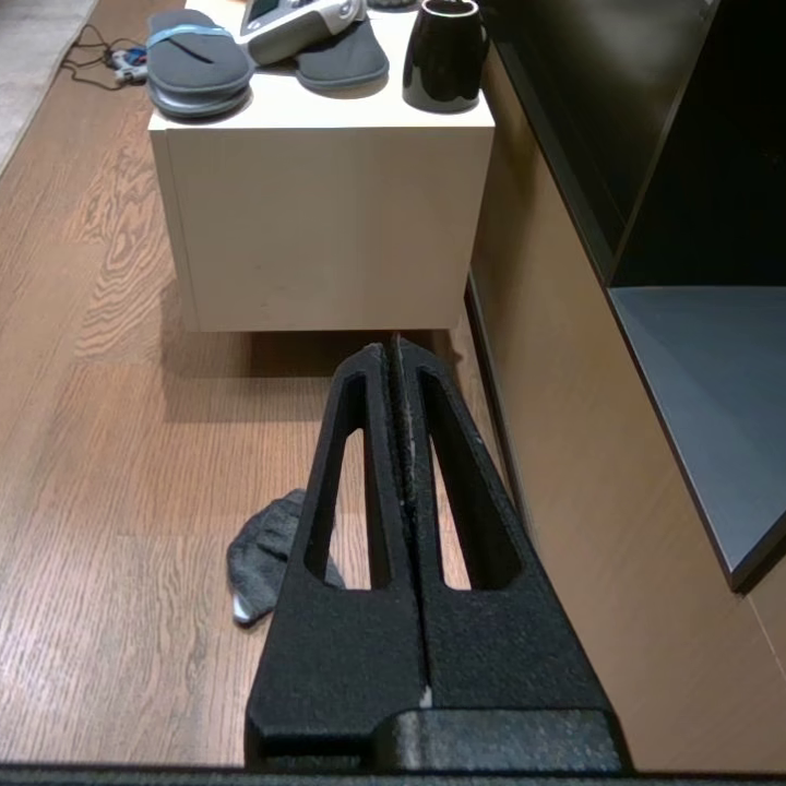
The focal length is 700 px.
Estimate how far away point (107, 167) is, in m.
1.480
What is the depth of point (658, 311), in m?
0.591
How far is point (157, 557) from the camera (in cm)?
85.0
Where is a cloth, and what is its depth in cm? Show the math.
Position in the image: (272, 547)
Opposite edges: (239, 624), (272, 502)
Span in the image = √((272 - 239)² + (624 - 502)²) = 126 px
True span ≈ 14.6 cm
Distance = focal length × true span / span in the image = 700 × 14.6 / 126 = 81.1 cm
